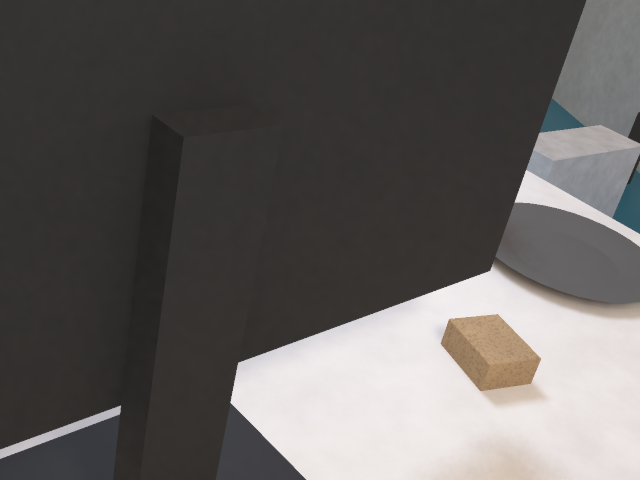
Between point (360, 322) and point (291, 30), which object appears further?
point (360, 322)

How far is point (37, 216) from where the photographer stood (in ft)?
1.113

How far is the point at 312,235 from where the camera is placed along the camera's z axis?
472 millimetres

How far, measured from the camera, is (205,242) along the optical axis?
376mm

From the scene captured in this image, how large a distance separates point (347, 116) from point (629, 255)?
0.650 meters

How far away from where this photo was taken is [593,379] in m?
0.746

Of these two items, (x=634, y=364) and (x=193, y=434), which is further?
(x=634, y=364)

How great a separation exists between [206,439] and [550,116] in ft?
14.461

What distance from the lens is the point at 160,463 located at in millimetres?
436

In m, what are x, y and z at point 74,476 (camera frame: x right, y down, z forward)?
(-0.157, 0.151, 0.513)

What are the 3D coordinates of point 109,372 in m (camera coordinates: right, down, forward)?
(-0.108, 0.068, 0.414)

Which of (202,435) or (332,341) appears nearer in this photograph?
(202,435)

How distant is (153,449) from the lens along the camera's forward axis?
0.426 m

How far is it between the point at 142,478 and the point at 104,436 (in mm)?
127

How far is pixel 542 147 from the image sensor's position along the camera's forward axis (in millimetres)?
2581

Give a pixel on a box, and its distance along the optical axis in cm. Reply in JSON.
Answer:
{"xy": [490, 352], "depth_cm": 69.6}

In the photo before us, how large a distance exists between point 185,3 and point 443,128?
22.0cm

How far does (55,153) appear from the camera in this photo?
33.0 centimetres
